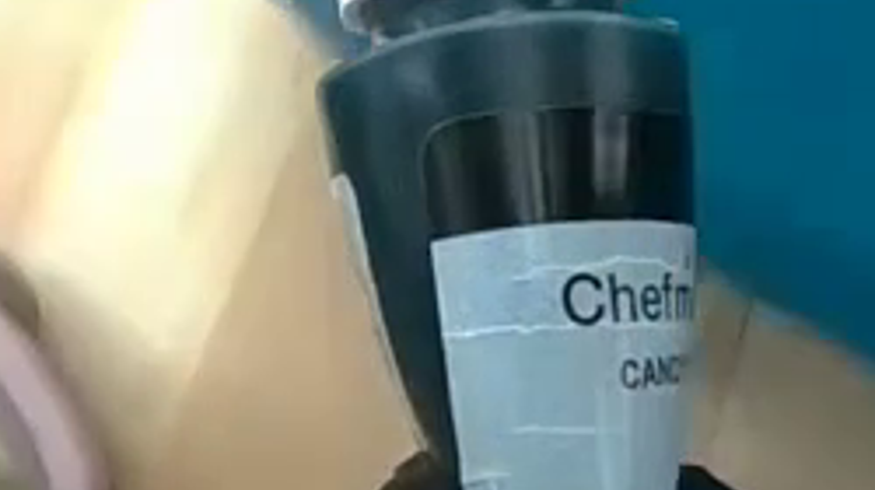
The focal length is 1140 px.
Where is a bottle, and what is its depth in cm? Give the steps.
Position in the image: (505, 106)
Opposite edges: (374, 301), (693, 287)
Size in pixels = √((693 - 374)² + (301 - 287)²) = 319 px
Actual size ≈ 2.6 cm
Distance from the camera = focal length · actual size / size in pixels = 1140 · 2.6 / 319 = 9.3 cm
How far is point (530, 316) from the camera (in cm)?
8.6
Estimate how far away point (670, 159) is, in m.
0.091
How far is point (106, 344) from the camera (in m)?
0.226
